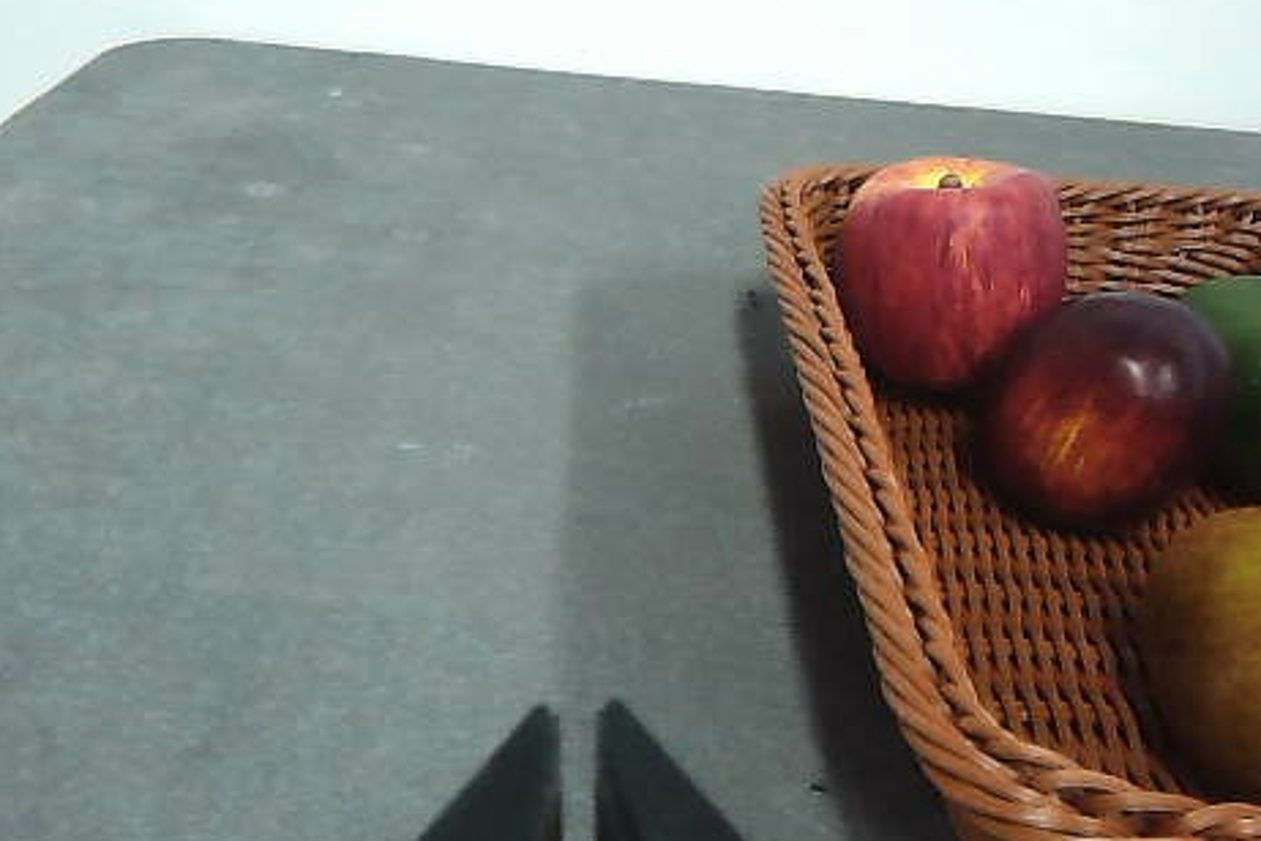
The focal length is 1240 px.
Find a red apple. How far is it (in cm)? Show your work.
Location: (951, 258)
Opposite edges: (949, 157), (949, 389)
Size in the image = 389 - 157 = 232 px
Real size ≈ 7.2 cm
Depth = focal length × real size / size in the image = 1240 × 7.2 / 232 = 38.5 cm
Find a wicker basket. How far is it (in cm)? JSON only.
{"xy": [1000, 618], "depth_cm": 31.2}
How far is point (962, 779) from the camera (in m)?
0.202
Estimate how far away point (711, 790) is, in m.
0.269
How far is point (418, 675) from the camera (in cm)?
29.2
